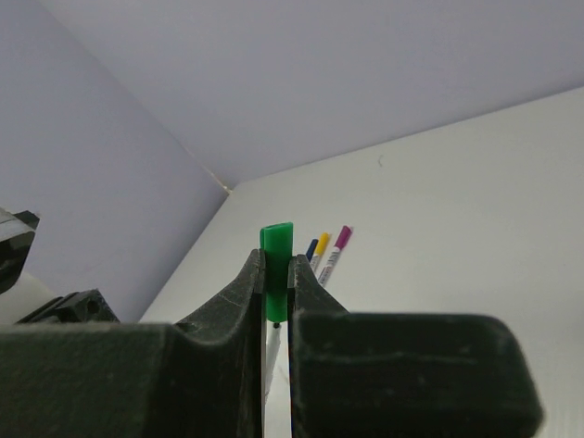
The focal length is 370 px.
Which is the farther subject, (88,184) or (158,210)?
(158,210)

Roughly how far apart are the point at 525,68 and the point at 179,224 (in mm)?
795

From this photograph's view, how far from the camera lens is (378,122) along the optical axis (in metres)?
0.662

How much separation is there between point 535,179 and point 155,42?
720mm

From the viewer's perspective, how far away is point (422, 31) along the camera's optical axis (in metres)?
0.511

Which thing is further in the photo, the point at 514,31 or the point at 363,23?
the point at 363,23

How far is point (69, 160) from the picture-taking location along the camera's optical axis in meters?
0.785

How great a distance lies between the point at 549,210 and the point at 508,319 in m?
0.136

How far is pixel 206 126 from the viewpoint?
87.9 cm

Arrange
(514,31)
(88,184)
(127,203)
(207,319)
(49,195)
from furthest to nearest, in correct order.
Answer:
(127,203), (88,184), (49,195), (514,31), (207,319)

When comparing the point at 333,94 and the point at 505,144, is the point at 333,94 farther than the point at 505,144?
Yes

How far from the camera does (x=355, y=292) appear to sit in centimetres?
47.0

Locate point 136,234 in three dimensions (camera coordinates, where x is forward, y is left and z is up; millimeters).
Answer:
(868, 368, -37)

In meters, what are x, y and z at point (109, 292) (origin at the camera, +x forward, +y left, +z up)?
(0.811, 0.404, -0.162)

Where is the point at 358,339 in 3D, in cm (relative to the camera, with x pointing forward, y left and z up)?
(3.3, -0.6, -1.1)

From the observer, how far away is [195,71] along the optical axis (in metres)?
0.754

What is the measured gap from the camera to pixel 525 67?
0.491 metres

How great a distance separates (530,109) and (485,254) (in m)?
0.257

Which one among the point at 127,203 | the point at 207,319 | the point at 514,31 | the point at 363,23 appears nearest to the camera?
the point at 207,319

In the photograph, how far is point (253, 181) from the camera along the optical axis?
95.2cm

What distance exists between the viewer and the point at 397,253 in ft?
1.548

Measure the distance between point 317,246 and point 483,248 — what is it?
24.7 cm

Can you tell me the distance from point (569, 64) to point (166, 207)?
2.765 feet
